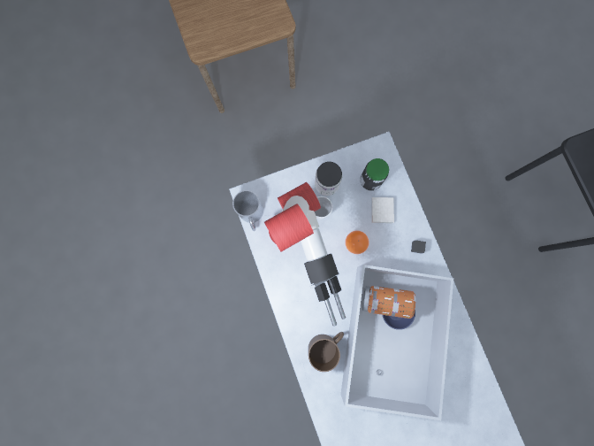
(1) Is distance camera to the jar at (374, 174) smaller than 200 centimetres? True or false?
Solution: true
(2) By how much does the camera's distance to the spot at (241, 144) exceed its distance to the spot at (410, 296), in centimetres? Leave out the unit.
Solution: 88.2
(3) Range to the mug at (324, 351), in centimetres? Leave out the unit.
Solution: 117.9
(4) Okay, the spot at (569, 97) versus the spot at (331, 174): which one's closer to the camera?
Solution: spot at (331, 174)
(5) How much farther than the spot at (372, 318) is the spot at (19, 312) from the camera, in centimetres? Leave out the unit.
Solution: 66.7
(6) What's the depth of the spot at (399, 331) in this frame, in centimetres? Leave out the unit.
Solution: 118.5
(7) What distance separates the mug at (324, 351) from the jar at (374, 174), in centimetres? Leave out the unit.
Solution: 54.7
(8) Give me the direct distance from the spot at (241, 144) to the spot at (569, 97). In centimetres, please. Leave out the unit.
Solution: 171.5
